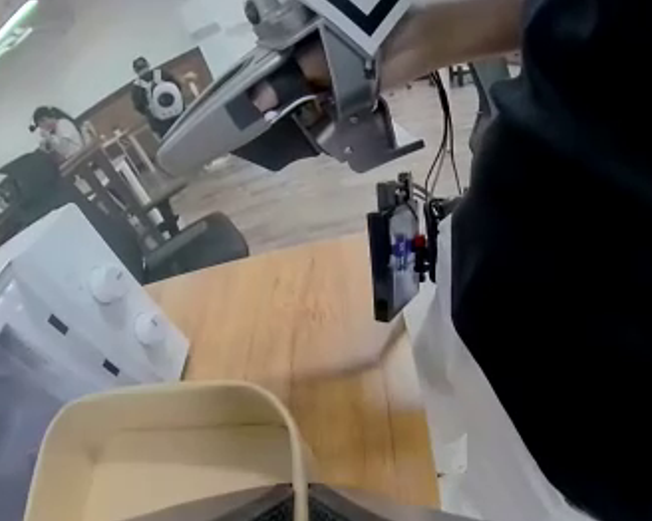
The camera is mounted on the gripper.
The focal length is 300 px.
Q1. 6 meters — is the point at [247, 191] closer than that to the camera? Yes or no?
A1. yes

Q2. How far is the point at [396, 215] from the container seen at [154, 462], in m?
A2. Taking depth into account, the point at [396, 215] and the container seen at [154, 462] are 0.235 meters apart.

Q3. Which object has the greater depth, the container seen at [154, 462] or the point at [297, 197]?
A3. Seen from the camera, of the container seen at [154, 462] and the point at [297, 197] the further one is the point at [297, 197].

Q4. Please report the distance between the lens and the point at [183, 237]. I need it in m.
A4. The camera's distance to the point at [183, 237] comes out to 0.953 meters.

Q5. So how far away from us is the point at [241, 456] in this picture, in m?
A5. Along the camera's viewing axis, the point at [241, 456] is 0.124 meters out.

